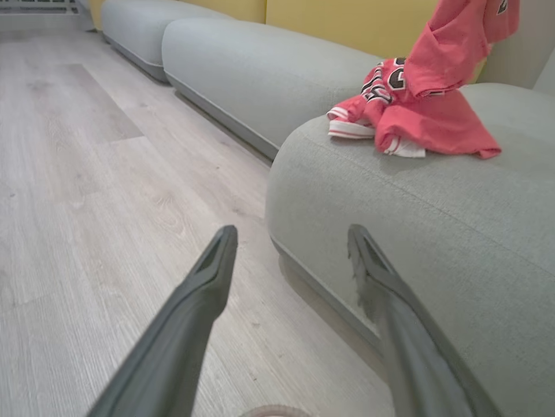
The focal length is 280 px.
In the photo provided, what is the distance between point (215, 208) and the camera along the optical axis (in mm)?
834

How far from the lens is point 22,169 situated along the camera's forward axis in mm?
901

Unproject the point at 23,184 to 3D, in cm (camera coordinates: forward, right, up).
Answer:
(84.4, -73.5, 7.0)

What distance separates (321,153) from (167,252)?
1.480 feet

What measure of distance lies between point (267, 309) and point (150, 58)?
1563mm

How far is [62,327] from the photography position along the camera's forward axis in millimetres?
533

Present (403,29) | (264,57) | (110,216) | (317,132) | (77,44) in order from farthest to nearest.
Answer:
(77,44), (403,29), (264,57), (110,216), (317,132)

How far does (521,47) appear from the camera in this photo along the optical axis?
963 mm

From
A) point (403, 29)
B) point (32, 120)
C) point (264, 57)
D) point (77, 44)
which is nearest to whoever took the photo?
point (264, 57)

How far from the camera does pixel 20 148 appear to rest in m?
0.994

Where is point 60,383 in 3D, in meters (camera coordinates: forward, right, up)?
(0.462, -0.344, -0.278)

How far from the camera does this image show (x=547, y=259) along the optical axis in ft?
0.912

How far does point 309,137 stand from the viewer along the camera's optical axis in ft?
1.561

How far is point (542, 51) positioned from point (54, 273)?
168.0 centimetres

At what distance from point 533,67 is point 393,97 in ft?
3.566

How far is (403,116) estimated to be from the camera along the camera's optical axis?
35.9cm

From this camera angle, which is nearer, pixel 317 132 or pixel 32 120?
pixel 317 132

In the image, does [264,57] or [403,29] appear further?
[403,29]

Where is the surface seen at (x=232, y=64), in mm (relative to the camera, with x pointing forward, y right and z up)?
(995, -160, 510)

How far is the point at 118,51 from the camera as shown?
7.137 feet

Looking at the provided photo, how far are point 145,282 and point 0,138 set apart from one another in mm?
930

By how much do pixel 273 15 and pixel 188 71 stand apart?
2.282 ft

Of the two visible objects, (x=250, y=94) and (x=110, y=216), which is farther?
(x=250, y=94)
